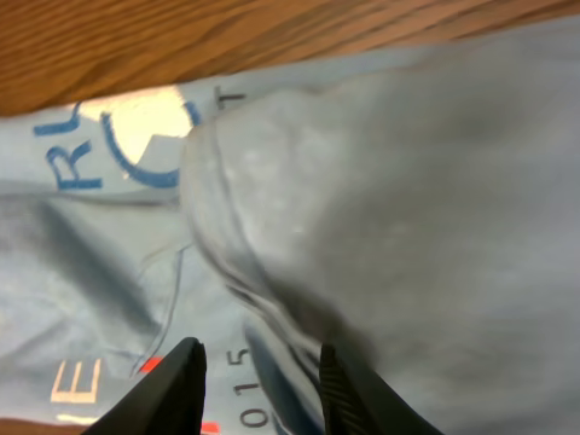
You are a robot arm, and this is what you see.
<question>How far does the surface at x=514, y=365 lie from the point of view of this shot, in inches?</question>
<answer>7 in</answer>
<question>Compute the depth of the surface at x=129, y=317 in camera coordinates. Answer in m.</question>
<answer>0.20 m</answer>
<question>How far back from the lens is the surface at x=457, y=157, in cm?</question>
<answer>16 cm</answer>
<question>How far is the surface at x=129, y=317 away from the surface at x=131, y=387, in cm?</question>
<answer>4 cm</answer>
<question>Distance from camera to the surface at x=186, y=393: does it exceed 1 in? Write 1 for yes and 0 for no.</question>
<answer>1</answer>
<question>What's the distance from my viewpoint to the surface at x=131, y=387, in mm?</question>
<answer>206 mm</answer>
